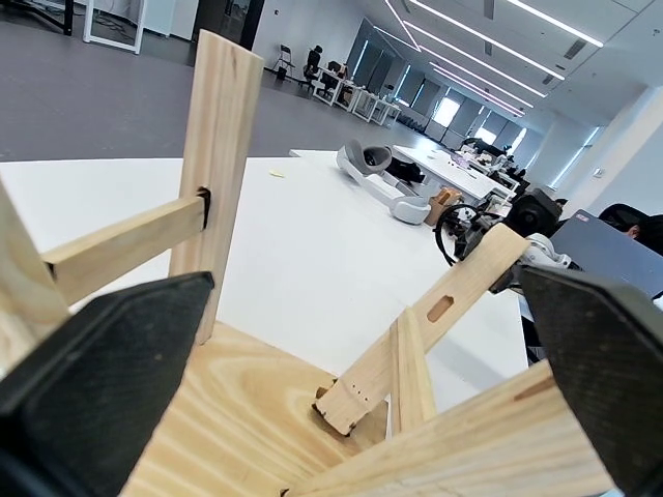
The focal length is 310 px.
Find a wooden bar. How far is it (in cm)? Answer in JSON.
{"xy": [84, 264], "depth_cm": 13.0}
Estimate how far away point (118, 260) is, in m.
0.147
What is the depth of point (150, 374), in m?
0.068
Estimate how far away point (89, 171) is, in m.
0.415
